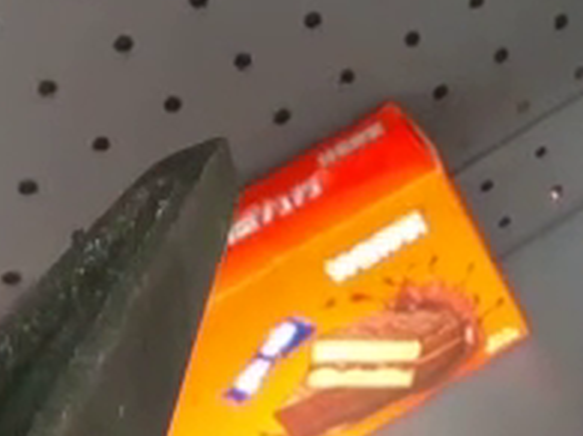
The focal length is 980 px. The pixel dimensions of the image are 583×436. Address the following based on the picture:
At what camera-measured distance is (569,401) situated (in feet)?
1.132

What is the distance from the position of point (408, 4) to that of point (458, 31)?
2.3 centimetres

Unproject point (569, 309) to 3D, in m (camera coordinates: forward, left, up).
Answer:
(0.369, -0.107, -0.035)

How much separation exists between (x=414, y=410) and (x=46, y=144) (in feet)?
0.529

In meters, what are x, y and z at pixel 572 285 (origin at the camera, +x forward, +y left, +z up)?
(0.375, -0.110, -0.026)

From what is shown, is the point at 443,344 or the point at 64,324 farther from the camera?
the point at 443,344

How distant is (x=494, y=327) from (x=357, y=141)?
8.9 cm

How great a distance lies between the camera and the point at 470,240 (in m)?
0.328

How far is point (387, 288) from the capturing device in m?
0.331

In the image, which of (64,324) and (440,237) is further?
(440,237)

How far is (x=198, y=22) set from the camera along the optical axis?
30.2 centimetres

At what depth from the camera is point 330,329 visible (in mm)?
336

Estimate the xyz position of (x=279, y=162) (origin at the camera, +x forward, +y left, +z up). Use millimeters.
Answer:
(341, 2, 19)

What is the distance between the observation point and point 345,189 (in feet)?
1.046

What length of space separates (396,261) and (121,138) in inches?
3.64

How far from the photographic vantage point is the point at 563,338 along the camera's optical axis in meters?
0.363

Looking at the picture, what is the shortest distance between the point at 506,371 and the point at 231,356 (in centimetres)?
10.5

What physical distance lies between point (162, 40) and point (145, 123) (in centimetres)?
2.9

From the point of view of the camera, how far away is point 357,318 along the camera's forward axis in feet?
1.100

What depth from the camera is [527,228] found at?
0.393 m
